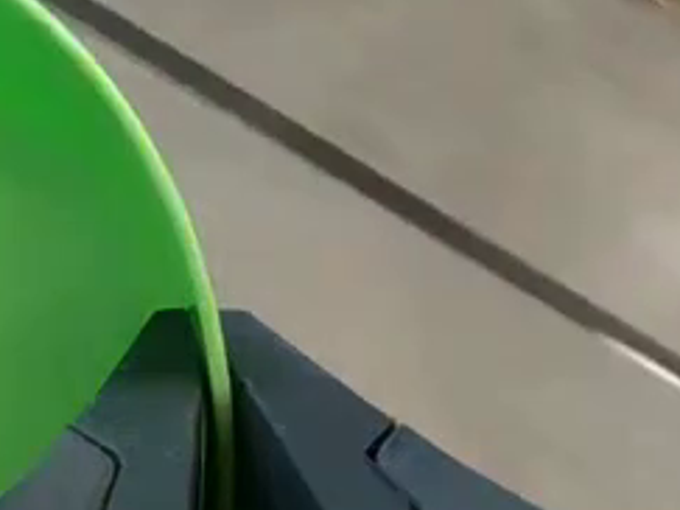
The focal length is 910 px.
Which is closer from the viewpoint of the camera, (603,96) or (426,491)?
(426,491)

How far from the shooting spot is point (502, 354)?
181.8 cm

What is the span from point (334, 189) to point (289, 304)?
11.49 inches

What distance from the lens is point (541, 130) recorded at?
2.219 meters

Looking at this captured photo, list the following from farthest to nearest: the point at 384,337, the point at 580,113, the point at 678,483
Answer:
the point at 580,113
the point at 678,483
the point at 384,337

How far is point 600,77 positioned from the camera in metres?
2.434

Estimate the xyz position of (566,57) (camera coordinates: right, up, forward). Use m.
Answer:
(0.545, 0.493, 2.407)

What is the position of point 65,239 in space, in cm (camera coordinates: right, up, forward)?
(-4.1, 0.2, 13.3)

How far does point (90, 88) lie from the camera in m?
0.102

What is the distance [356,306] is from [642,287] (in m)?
0.726

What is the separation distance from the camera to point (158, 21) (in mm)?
1796

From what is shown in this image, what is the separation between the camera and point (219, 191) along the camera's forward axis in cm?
166.7

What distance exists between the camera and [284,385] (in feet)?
0.279

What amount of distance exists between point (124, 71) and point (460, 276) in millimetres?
761

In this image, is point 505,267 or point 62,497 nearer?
point 62,497

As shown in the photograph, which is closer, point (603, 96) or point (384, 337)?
point (384, 337)

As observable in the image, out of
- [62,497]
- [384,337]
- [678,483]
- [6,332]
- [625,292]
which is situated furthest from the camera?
[625,292]

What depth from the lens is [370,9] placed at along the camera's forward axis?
213.9 cm

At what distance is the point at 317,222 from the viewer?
175.0cm

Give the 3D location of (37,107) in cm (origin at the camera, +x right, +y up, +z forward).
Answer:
(-4.4, 2.2, 12.8)

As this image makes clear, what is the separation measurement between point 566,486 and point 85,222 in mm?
1715

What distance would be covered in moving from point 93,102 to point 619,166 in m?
2.286

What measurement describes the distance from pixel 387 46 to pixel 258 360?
2.071 m
